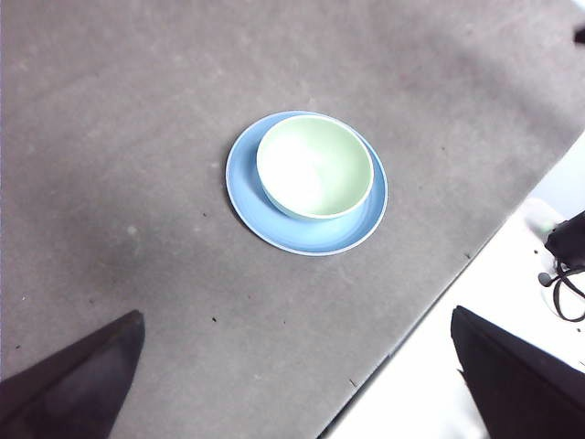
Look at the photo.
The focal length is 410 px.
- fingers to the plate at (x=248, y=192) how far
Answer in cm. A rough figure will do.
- 39cm.
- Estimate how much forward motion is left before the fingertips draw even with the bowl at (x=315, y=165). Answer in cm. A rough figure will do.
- 42cm.
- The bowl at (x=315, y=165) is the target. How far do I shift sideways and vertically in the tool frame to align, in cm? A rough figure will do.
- Right 2cm and down 5cm.
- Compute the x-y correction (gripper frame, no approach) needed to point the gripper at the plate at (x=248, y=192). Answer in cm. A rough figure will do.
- Left 6cm and down 7cm.
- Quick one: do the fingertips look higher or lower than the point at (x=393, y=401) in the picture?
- Higher.
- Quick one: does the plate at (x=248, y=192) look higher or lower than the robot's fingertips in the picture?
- Higher.
